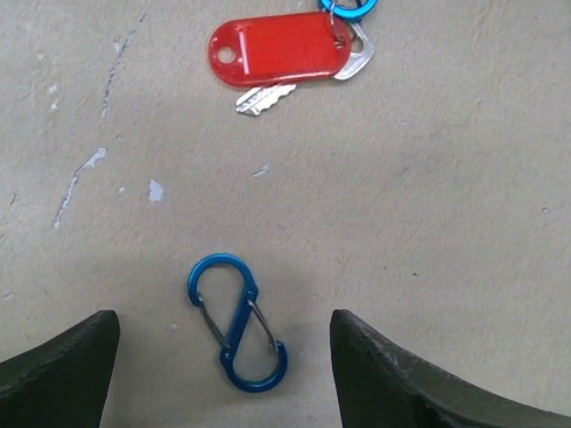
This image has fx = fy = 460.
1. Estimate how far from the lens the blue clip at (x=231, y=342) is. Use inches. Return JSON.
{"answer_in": 6.2}
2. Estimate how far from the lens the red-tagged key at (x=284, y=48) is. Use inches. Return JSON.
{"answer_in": 6.0}
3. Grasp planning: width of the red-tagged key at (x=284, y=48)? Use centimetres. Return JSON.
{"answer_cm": 2.1}
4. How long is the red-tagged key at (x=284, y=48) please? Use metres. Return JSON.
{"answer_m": 0.048}
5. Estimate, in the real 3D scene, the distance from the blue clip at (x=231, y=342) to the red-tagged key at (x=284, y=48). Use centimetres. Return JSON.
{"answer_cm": 10.1}
